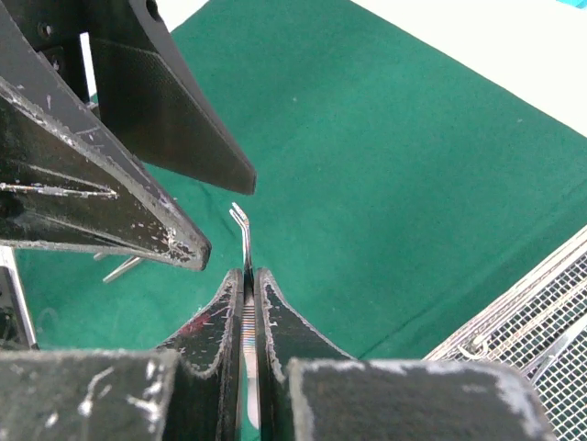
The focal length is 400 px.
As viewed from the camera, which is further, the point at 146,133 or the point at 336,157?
the point at 336,157

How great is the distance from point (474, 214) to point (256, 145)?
0.827 ft

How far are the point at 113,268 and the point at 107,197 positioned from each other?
40.4 centimetres

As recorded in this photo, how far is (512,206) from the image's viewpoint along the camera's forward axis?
1.182 ft

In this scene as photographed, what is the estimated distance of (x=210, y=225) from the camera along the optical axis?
45.9cm

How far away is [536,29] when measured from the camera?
423 mm

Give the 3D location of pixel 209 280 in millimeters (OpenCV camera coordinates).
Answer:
(-93, 66, 431)

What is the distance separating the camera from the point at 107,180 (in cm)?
11.6

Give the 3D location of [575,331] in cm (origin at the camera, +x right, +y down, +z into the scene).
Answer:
(20.6, 8.1, 30.4)

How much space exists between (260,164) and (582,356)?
34.1 centimetres

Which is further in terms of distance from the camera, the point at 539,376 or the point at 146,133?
the point at 539,376

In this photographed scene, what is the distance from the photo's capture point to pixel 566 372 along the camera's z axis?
0.994 ft

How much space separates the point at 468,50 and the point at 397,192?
0.180 meters

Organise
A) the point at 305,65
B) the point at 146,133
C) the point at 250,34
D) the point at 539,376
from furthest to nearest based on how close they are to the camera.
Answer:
the point at 250,34 → the point at 305,65 → the point at 539,376 → the point at 146,133

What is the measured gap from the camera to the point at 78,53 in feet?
0.498

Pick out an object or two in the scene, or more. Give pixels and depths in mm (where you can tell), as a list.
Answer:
- bent-tip tweezers (245, 243)
- green cloth (387, 165): 415 mm

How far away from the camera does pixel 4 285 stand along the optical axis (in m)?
0.521

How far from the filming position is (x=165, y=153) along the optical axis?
16.6cm
